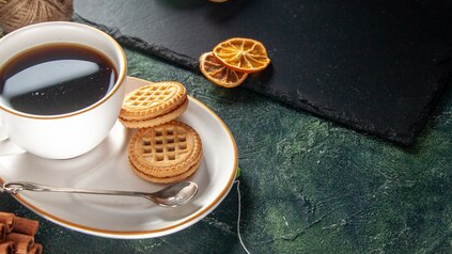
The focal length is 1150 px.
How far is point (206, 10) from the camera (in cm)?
88.1
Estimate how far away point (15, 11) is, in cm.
80.3
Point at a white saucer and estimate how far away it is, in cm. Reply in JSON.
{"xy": [120, 177], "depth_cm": 70.4}
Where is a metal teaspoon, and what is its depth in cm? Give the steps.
Pixel: (158, 196)
Edges: (2, 186), (195, 194)
Apparent size = sqrt((195 - 2)**2 + (194 - 186)**2) = 193 px
Real size ~ 11.5 cm
Depth = focal length * real size / apparent size = 1150 * 11.5 / 193 = 68.5 cm
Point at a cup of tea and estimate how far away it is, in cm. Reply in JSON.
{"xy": [48, 93], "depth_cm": 68.9}
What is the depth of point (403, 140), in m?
0.778
